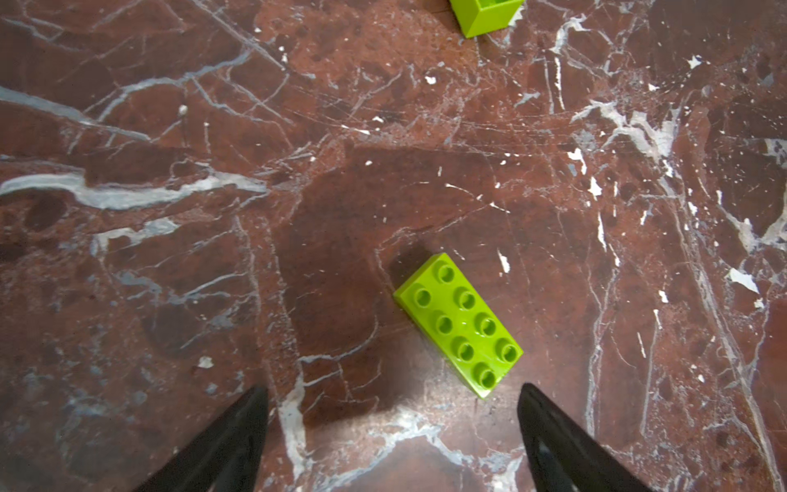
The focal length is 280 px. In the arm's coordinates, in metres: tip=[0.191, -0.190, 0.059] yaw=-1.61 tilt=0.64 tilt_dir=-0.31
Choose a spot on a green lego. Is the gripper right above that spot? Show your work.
Green lego: at (438, 298)
Spot straight below the gripper: (369, 364)
Offset right in the picture ≈ 0.031 m
Offset up in the picture ≈ 0.032 m
Picture right, in the arm's axes = (cos(yaw), sin(yaw)) = (cos(-1.61), sin(-1.61)) = (-0.039, -0.999)
Picture up, in the arm's axes = (-sin(yaw), cos(yaw)) = (0.999, -0.039)
Move = offset right × picture right + offset up × picture up = 0.031 × (-0.039, -0.999) + 0.032 × (0.999, -0.039) = (0.031, -0.032) m
Goal = tip + move = (0.191, -0.190) + (0.031, -0.032) = (0.222, -0.222) m
Distance to move = √(0.031² + (-0.032)²) = 0.045 m
Lined up (within 0.02 m)? 0.045 ≥ 0.02, so no
